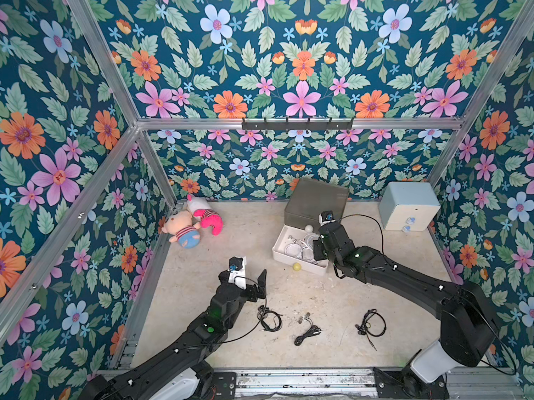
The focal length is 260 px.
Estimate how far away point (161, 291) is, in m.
0.952
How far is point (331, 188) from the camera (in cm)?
98.7
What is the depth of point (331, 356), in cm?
80.8
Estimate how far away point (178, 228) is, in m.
1.043
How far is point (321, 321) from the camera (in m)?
0.877
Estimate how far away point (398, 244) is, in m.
1.087
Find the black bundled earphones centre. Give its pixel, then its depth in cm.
(314, 329), 84.9 cm
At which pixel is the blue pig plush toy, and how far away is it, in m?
(179, 223), 1.052 m
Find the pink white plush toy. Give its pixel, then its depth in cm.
(201, 209), 106.2 cm
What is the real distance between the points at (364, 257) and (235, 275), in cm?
33.7
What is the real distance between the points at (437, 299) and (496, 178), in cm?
61.0
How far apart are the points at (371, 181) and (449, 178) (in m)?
0.302
